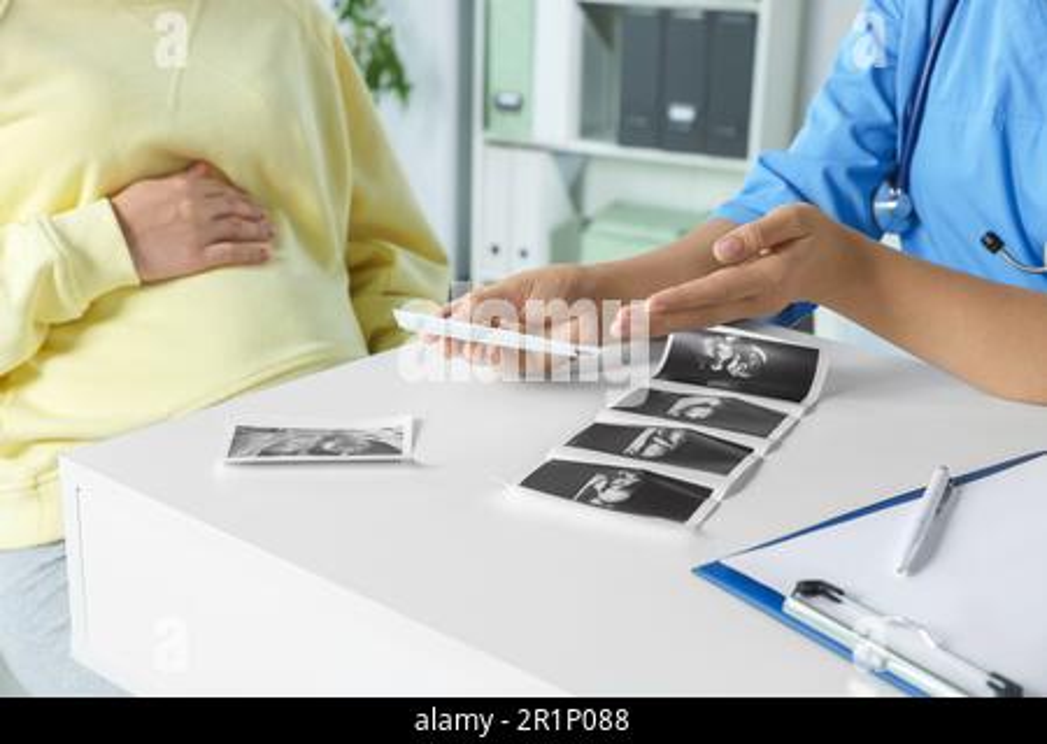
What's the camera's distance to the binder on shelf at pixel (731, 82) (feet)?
Approximately 13.5 feet
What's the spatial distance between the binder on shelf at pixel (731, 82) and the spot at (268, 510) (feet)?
Approximately 8.5 feet
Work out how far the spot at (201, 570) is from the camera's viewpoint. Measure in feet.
Approximately 5.5 feet
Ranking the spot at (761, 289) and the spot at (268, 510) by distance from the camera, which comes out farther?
The spot at (761, 289)
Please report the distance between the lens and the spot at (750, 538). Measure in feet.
Approximately 5.5 feet
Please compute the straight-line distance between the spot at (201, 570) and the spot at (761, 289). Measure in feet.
Approximately 2.0 feet
